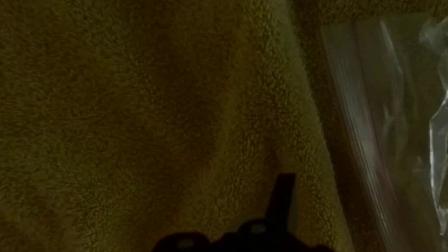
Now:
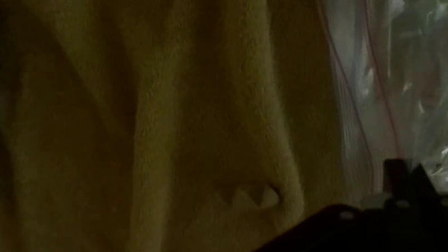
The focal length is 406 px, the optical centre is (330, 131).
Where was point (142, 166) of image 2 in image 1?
out of view
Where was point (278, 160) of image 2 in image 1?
out of view
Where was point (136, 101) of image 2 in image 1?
out of view
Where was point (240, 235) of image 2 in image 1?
out of view
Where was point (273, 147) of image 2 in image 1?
out of view
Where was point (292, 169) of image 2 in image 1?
out of view
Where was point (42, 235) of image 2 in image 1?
out of view
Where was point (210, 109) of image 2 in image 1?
out of view
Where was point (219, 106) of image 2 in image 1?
out of view
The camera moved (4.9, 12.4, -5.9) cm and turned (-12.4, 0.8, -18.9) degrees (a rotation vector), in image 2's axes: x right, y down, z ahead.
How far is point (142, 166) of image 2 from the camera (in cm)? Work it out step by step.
Same point in image 1: out of view, so can't triangulate
Estimated depth ≈ 39.4 cm
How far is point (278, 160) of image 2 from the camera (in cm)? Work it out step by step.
Same point in image 1: out of view, so can't triangulate
Estimated depth ≈ 38.8 cm
